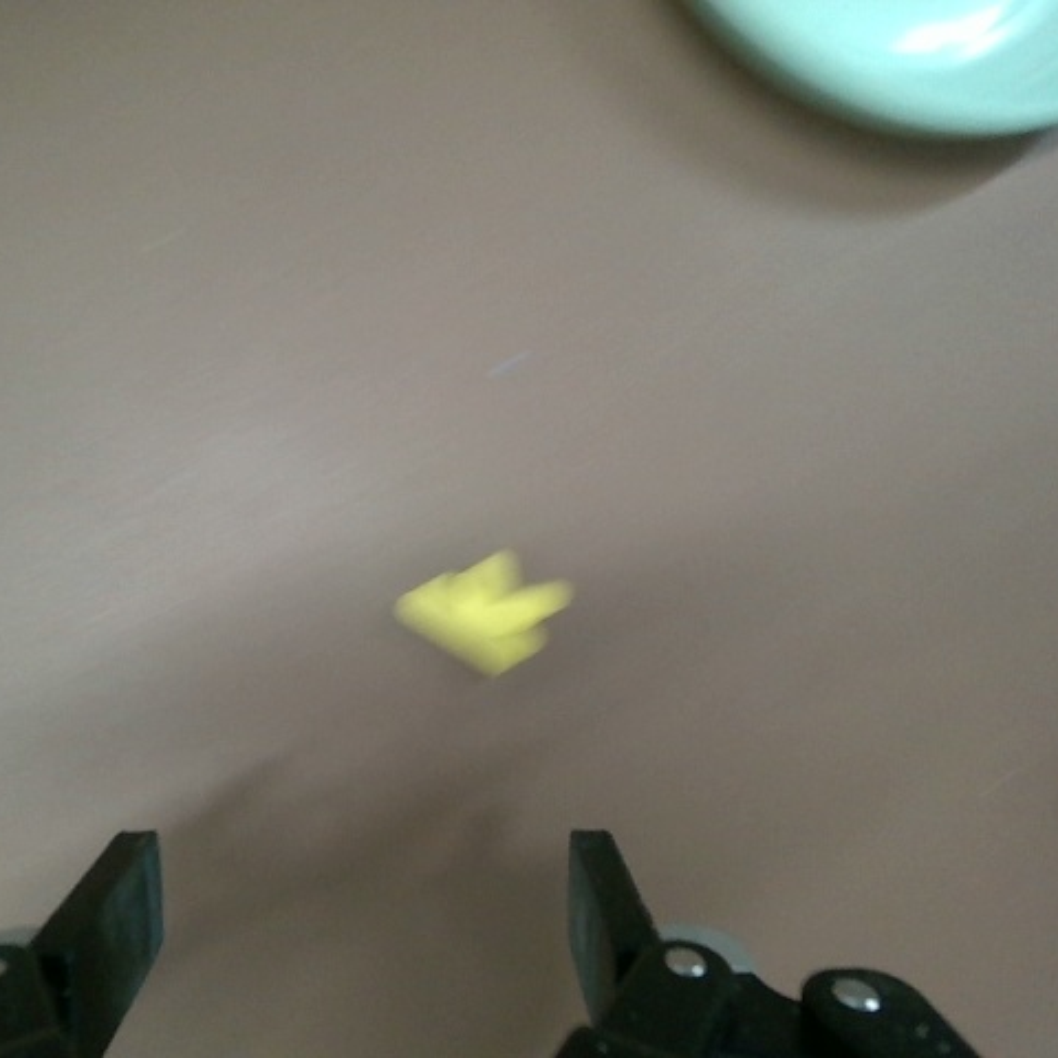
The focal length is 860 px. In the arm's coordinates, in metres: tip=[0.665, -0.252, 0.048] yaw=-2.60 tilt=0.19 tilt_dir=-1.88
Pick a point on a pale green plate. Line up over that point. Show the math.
Pale green plate: pixel (944, 56)
Going straight down, the gripper lands at: (347, 787)
Gap right in the image ≈ 0.182 m
Gap up in the image ≈ 0.208 m
Image right, in the arm's axes = (cos(yaw), sin(yaw)) = (cos(-2.60), sin(-2.60)) = (-0.857, -0.516)
Image up, in the arm's axes = (-sin(yaw), cos(yaw)) = (0.516, -0.857)
Move = gap right × image right + gap up × image up = 0.182 × (-0.857, -0.516) + 0.208 × (0.516, -0.857) = (-0.049, -0.272) m
Target = tip + move = (0.665, -0.252) + (-0.049, -0.272) = (0.616, -0.524) m
Length of the move = √((-0.049)² + (-0.272)²) = 0.276 m
Already lined up (within 0.02 m)? 0.276 ≥ 0.02, so no
